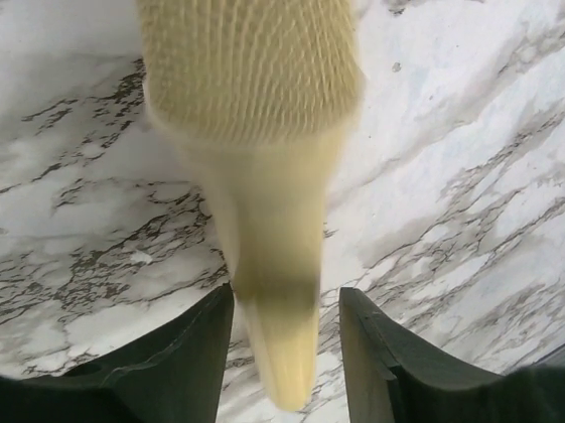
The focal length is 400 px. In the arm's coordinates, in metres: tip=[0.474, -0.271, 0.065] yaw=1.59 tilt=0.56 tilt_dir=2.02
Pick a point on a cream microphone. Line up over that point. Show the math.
Cream microphone: pixel (253, 88)
Spot straight below the gripper: (284, 289)
Offset right in the image: about -0.005 m
Offset up in the image: about 0.075 m
Image right, in the arm's axes = (cos(yaw), sin(yaw)) = (cos(1.59), sin(1.59)) = (-0.019, 1.000)
Image up, in the arm's axes = (-sin(yaw), cos(yaw)) = (-1.000, -0.019)
Move = offset right * image right + offset up * image up = -0.005 * (-0.019, 1.000) + 0.075 * (-1.000, -0.019) = (-0.075, -0.006) m
Goal = tip + move = (0.474, -0.271) + (-0.075, -0.006) = (0.399, -0.277) m
Distance to move = sqrt((-0.075)^2 + (-0.006)^2) = 0.075 m
Already lined up (within 0.02 m)? 0.075 >= 0.02, so no
